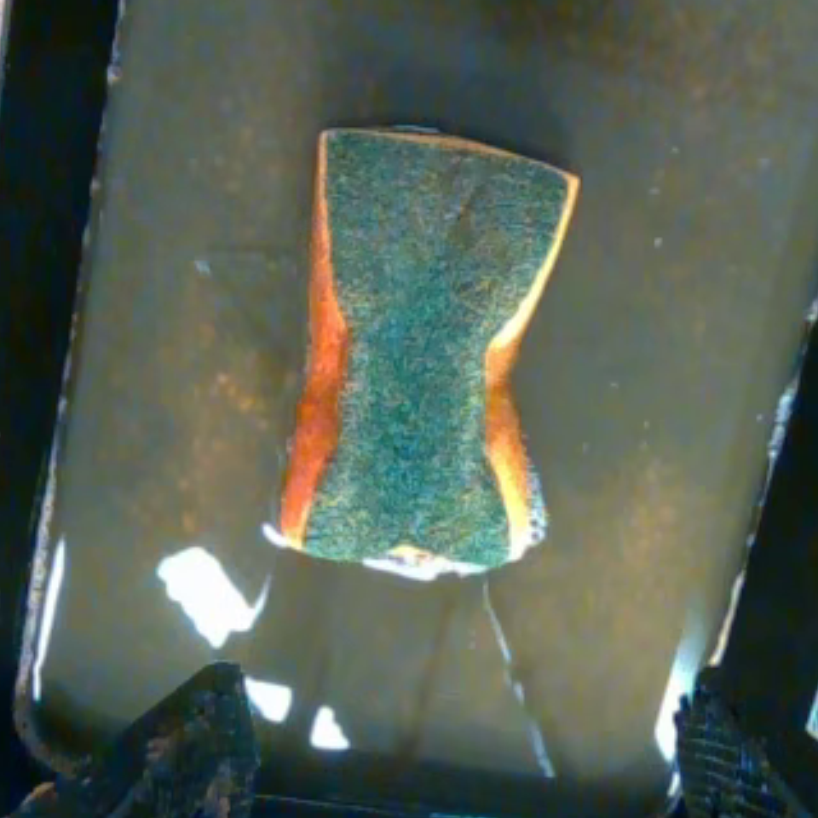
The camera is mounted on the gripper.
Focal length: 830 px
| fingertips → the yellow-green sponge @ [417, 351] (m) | 0.089 |
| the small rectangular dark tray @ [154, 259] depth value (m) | 0.187 |
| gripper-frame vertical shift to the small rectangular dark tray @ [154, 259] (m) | 0.021 up |
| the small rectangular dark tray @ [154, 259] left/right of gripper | left |
